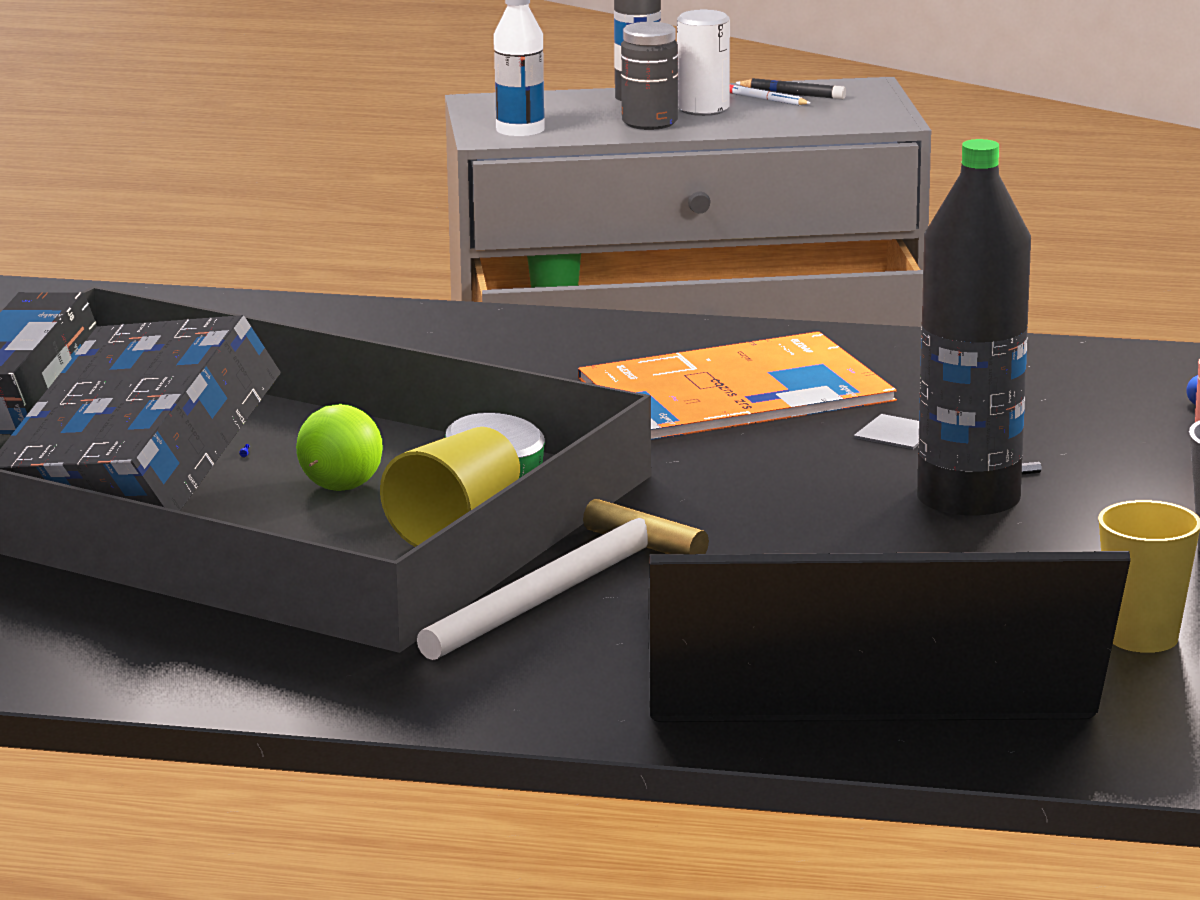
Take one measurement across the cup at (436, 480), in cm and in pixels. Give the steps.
Actual span ~ 11.8 cm
Endpoints: (386, 514), (504, 436)
Apparent span = sqrt((504 - 386)**2 + (514 - 436)**2) = 141 px
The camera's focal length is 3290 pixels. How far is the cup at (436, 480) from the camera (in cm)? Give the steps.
Depth = focal length * actual span / apparent span = 3290 * 11.8 / 141 = 275.3 cm
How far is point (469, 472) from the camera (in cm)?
267.2
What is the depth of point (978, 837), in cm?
374.7
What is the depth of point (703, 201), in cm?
404.1
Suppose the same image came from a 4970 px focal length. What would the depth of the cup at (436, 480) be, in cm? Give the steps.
Depth = focal length * actual span / apparent span = 4970 * 11.8 / 141 = 415.9 cm
